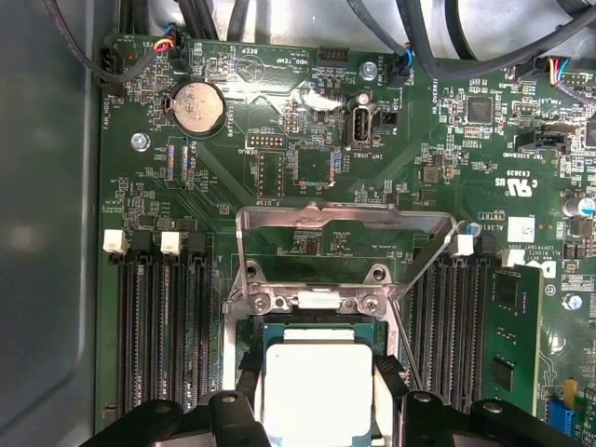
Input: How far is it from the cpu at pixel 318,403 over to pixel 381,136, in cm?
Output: 11.5 centimeters
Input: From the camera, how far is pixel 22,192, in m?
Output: 0.109 meters
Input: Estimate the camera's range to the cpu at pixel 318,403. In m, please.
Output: 0.145 meters
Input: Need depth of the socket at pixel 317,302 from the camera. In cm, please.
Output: 15.4 centimeters
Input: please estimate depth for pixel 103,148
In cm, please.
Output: 15.2 centimeters
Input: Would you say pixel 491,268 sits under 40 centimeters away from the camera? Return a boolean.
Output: true
